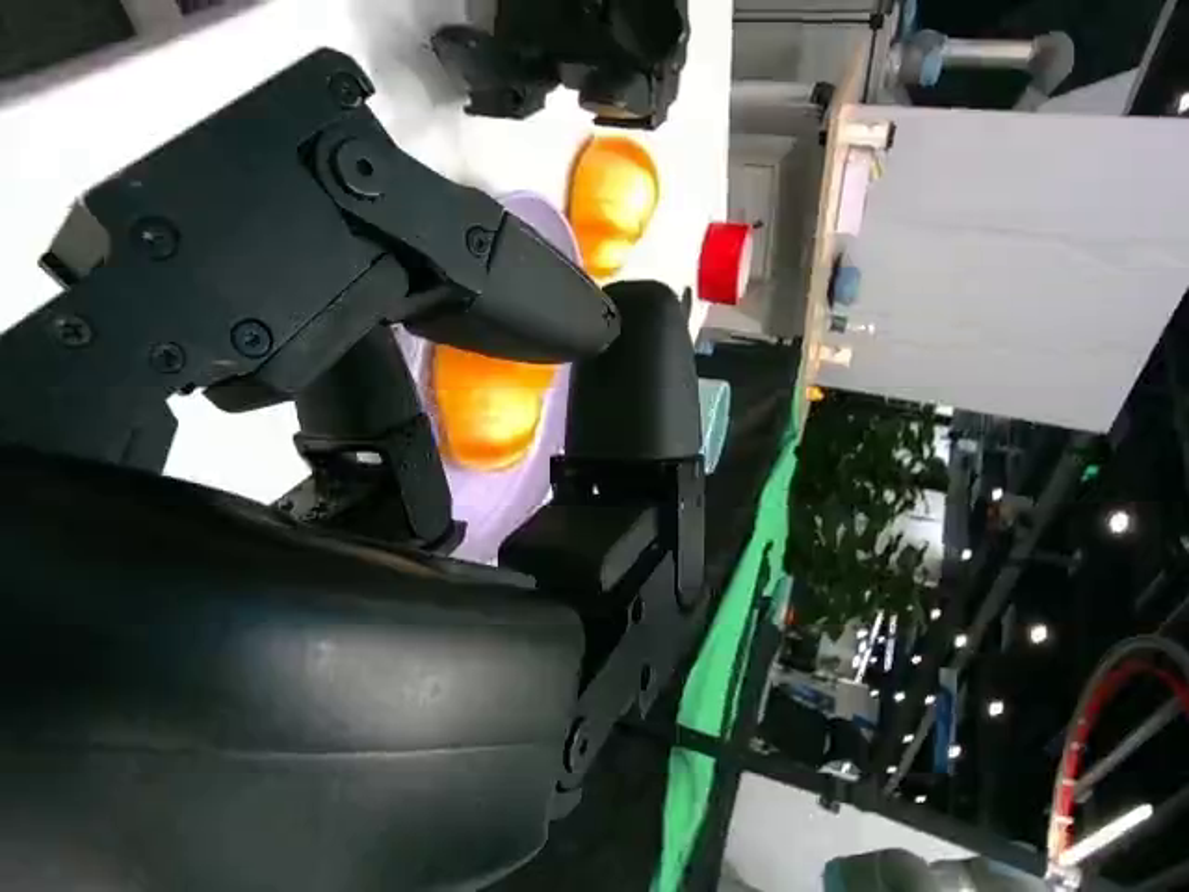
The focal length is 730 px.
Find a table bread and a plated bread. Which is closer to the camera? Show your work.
Table bread: pixel (614, 184), depth ~ 46.0 cm
Plated bread: pixel (489, 398), depth ~ 35.2 cm
Comparison: 35.2 < 46.0
Closer to the camera: plated bread
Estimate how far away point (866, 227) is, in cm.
235.0
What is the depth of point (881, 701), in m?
5.336
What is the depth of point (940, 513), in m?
4.765
